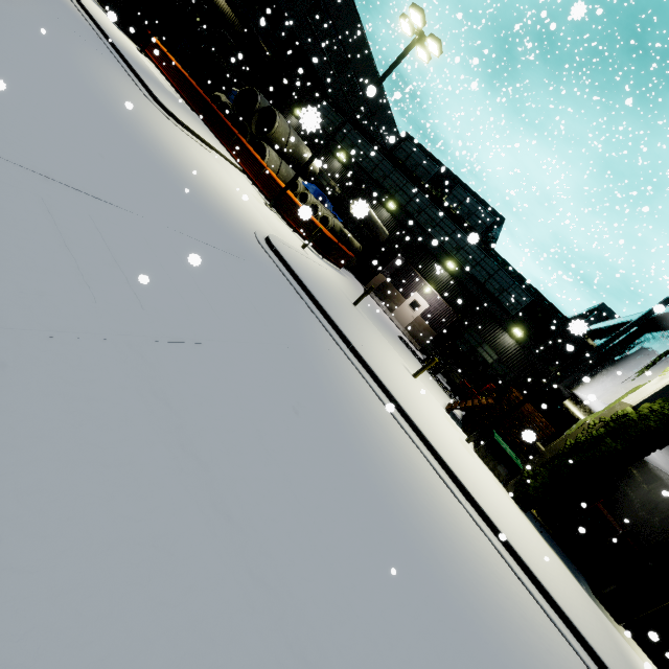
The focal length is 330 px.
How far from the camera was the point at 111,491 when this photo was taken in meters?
2.50

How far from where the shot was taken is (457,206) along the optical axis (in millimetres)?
25391

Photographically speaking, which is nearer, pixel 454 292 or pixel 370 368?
pixel 370 368

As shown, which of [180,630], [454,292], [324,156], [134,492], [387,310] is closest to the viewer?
[180,630]

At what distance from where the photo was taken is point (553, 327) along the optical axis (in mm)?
16281

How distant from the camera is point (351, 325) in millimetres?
11625

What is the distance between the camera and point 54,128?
5859 mm

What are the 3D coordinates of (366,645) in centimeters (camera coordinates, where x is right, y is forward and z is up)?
(31, 327, -304)

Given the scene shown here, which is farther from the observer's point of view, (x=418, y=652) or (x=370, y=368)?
(x=370, y=368)

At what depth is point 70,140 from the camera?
5.98 metres

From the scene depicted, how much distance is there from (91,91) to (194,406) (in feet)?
33.0

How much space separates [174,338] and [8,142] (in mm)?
3568

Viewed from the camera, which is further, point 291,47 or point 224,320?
point 291,47

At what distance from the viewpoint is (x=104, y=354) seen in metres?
3.31

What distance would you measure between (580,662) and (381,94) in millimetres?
47222

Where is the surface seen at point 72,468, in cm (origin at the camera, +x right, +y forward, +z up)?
(-189, 242, -97)

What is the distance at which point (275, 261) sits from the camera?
35.0 ft

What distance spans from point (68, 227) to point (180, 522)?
12.8ft

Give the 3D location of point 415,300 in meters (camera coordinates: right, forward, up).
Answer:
(6.08, 25.09, 2.55)

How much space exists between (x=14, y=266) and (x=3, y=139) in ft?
8.87

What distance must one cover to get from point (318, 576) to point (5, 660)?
2449 millimetres

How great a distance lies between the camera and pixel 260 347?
5957 millimetres

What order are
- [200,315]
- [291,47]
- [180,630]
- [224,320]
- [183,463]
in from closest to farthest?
[180,630], [183,463], [200,315], [224,320], [291,47]
